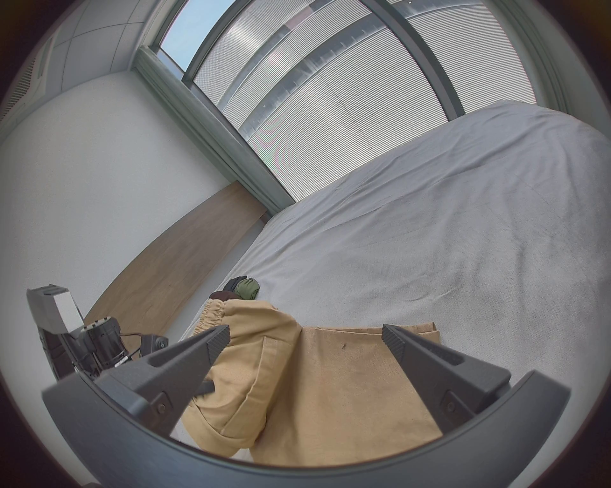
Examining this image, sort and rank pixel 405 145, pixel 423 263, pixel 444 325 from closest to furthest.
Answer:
pixel 444 325
pixel 423 263
pixel 405 145

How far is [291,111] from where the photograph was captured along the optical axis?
98.8 centimetres

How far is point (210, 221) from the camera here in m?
1.07

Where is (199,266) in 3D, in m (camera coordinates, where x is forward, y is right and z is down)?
(0.922, -0.662, 0.138)

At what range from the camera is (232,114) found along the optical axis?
3.640 feet

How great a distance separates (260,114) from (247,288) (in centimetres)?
128.2

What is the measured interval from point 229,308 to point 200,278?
0.93 m

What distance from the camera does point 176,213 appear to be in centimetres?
95.2

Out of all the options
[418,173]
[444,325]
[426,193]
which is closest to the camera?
[444,325]

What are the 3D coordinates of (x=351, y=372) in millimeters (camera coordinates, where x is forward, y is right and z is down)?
(186, 63, 175)

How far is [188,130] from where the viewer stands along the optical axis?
1099 mm

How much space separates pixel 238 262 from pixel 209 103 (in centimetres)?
143.5

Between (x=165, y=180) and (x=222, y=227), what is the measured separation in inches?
22.54

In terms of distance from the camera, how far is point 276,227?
3.503 ft

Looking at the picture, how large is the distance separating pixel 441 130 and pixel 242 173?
4.572 ft

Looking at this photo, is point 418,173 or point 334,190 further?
point 334,190

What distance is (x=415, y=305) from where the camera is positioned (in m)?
0.20

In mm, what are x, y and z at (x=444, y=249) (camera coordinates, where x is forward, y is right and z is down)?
(219, 226, 9)

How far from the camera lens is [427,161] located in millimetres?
455

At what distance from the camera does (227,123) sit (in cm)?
113.9

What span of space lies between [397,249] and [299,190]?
3.953ft

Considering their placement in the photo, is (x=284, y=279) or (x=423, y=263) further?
(x=284, y=279)

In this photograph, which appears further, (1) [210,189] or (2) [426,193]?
(1) [210,189]
